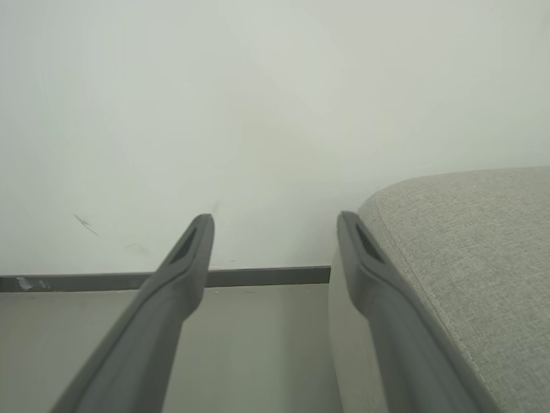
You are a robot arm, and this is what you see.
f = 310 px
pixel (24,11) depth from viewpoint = 45.9 cm.
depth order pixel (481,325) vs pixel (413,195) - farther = Pixel (413,195).
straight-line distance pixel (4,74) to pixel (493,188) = 70.9 cm.
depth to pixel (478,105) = 53.2 cm.
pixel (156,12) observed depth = 46.5 cm.
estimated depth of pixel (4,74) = 49.8 cm.
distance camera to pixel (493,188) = 31.3 cm.
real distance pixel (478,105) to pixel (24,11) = 71.6 cm.
